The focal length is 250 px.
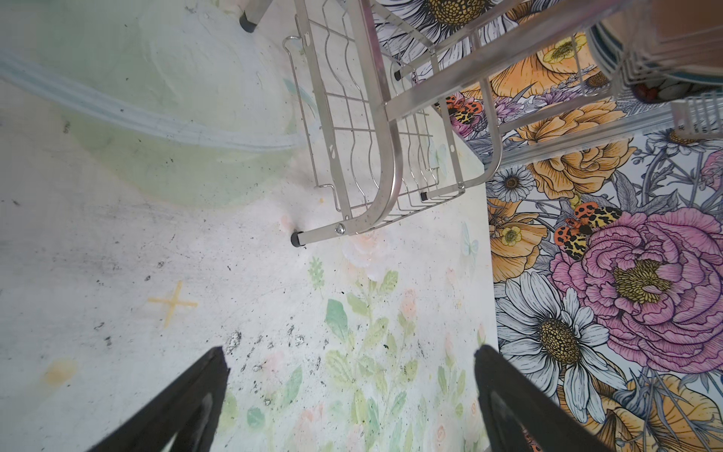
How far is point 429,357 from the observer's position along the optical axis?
0.44m

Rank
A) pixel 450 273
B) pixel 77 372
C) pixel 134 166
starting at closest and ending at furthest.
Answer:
1. pixel 77 372
2. pixel 134 166
3. pixel 450 273

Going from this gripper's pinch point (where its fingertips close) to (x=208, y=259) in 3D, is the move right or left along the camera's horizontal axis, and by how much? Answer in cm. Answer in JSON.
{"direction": "left", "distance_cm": 12.3}

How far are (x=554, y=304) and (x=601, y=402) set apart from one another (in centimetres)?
21.4

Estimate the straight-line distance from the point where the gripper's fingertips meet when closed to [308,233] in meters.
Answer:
0.17

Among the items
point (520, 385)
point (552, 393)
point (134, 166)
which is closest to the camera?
point (520, 385)

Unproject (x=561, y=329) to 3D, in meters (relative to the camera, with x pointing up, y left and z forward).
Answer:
(-0.282, -0.563, 0.682)

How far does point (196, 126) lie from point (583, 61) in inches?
28.29

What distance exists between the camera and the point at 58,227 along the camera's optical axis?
0.16 metres

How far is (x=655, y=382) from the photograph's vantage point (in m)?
0.56

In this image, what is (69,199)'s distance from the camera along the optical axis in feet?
0.54

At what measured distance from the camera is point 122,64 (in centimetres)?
19.5

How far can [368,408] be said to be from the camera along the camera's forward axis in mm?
326

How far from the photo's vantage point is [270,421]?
23.6 centimetres

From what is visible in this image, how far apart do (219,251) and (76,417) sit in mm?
123

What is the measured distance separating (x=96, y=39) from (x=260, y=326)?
9.74 inches

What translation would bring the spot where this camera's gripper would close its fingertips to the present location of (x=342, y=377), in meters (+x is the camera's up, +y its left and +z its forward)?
(-0.128, 0.012, 0.209)

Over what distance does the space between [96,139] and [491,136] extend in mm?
466

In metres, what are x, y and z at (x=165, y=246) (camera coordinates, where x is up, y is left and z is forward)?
(-0.021, 0.146, 0.198)

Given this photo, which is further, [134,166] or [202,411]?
[134,166]

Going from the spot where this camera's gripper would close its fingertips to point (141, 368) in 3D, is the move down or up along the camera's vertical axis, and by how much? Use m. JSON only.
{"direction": "down", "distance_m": 0.048}

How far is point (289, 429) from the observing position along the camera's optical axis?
0.815 feet

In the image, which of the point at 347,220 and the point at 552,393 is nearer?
the point at 347,220

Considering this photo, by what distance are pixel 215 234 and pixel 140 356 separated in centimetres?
9.5

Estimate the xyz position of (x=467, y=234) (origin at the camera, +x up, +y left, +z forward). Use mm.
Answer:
(-40, -296, 652)

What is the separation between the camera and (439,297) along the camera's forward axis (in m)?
0.50

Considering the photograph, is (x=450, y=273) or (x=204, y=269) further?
(x=450, y=273)
